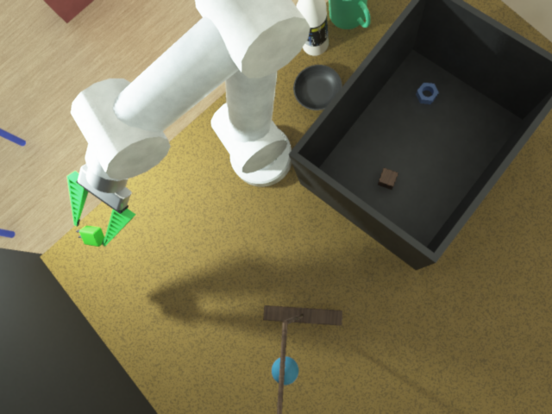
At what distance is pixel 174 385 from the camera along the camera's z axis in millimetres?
992

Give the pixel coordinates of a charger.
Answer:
[91, 235]

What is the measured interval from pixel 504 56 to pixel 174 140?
69.5cm

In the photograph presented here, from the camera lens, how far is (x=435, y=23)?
0.914 meters

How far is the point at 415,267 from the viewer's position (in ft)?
3.084

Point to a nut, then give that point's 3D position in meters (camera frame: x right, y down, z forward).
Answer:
(429, 88), at (0.329, -0.253, 1.016)

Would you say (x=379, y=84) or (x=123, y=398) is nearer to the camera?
(x=123, y=398)

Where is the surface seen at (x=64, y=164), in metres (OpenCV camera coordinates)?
(-0.856, -0.173, 1.976)

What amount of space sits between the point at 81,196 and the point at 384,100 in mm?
640

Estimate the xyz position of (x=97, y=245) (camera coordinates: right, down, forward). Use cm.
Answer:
(-32.1, 6.9, 88.0)

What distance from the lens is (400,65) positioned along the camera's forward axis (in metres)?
1.047

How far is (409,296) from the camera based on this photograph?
0.958 metres

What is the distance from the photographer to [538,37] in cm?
101.8

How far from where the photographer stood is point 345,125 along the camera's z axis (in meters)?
0.981

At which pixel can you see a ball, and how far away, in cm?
[288,370], 68.9 cm

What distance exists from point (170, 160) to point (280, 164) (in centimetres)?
25.8

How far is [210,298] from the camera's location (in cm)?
101.5

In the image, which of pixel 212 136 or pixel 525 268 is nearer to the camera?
pixel 525 268

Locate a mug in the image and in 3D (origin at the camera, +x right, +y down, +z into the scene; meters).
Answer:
(349,13), at (0.158, -0.414, 1.022)

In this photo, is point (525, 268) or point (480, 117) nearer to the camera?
point (525, 268)

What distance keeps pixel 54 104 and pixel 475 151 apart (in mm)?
1724
